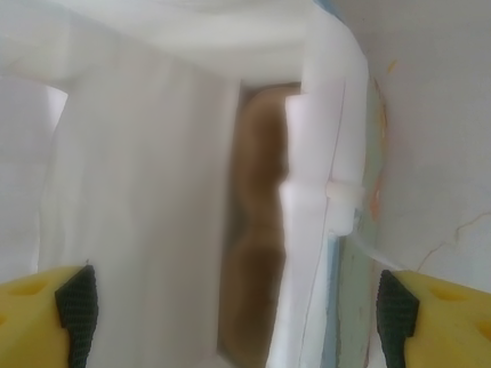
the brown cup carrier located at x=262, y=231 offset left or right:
2.1 centimetres to the right
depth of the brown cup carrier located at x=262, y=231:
34.6 centimetres
